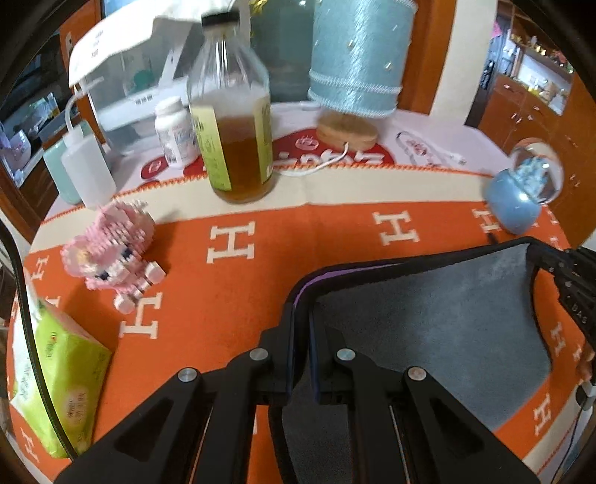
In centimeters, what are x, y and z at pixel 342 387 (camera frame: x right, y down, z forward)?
(1.6, 4.6, 6.7)

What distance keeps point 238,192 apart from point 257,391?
0.198 meters

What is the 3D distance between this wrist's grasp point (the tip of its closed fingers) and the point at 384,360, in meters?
0.082

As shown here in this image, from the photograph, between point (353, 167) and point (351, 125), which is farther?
point (351, 125)

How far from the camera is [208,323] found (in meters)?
0.172

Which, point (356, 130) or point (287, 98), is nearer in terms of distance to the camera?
point (356, 130)

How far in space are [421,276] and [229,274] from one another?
175 mm

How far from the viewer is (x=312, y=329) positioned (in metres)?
0.101

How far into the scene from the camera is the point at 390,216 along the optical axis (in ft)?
0.793

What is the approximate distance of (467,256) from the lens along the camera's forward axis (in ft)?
0.650

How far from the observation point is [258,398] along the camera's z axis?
0.066 meters

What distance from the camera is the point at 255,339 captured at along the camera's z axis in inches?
6.58

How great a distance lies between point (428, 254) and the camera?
0.214 m

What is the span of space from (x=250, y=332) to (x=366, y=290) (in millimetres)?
98

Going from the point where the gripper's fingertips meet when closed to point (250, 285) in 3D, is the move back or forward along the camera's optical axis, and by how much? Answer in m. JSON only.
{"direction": "forward", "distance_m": 0.062}

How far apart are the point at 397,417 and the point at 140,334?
0.201 m

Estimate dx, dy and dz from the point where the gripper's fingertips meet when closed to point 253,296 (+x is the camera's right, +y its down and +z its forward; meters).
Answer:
(-0.036, 0.002, 0.056)

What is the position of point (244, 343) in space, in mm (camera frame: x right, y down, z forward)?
(-40, 71, 164)

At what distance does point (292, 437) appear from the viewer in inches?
4.43

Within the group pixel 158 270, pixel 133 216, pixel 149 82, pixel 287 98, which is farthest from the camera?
pixel 287 98

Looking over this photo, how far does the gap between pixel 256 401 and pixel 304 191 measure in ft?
0.751

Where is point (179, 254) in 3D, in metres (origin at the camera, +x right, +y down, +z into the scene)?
(-0.116, 0.002, 0.207)

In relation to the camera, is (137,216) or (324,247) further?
(324,247)

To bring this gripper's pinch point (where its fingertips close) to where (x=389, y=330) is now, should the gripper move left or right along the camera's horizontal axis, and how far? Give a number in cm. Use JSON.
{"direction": "right", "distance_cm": 7.2}

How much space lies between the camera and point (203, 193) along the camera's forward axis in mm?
255

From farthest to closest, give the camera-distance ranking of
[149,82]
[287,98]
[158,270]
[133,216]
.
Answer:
1. [287,98]
2. [149,82]
3. [158,270]
4. [133,216]

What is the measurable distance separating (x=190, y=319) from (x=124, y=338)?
2.93 inches
